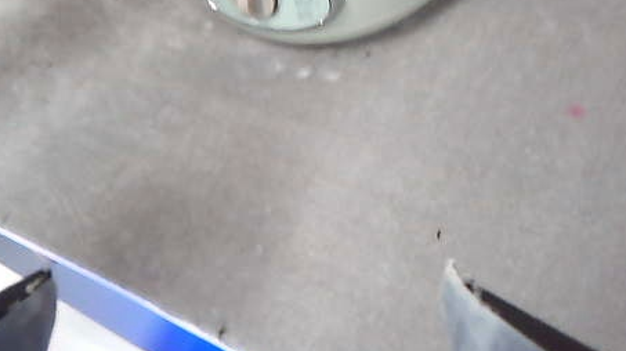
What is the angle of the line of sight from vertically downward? 28 degrees
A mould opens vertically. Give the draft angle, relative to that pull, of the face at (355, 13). 1 degree
